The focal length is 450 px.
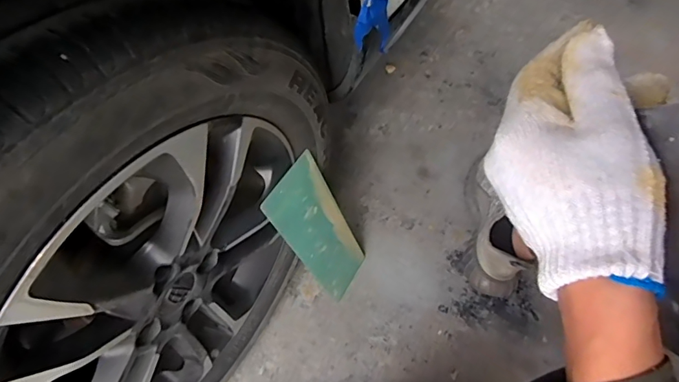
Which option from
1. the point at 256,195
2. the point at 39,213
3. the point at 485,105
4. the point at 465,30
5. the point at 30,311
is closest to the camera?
the point at 39,213

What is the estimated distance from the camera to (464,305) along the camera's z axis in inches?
31.33

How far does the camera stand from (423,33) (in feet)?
3.534

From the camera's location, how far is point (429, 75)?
40.55 inches

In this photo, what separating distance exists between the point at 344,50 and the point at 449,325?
1.618 ft

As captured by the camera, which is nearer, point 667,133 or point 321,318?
point 667,133

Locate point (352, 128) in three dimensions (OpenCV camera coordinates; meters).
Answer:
(0.029, -0.135, 0.975)

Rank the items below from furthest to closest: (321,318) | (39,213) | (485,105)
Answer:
(485,105) → (321,318) → (39,213)

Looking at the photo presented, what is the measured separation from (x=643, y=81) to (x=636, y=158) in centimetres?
7.3

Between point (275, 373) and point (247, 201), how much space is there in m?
0.337

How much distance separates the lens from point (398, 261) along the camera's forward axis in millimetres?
839

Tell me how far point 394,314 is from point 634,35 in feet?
2.715

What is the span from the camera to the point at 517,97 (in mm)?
242

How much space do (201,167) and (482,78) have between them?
0.793 m

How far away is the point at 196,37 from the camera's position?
335 mm

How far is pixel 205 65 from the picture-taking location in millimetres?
343

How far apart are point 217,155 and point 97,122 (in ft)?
0.580

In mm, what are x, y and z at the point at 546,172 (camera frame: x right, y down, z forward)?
(99, -9, 217)

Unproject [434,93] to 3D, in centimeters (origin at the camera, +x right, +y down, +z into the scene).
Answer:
(21.2, -21.8, 100.8)

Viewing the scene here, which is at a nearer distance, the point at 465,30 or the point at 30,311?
the point at 30,311

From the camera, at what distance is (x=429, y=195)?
35.22 inches

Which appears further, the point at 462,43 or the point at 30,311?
the point at 462,43

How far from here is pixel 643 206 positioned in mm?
198
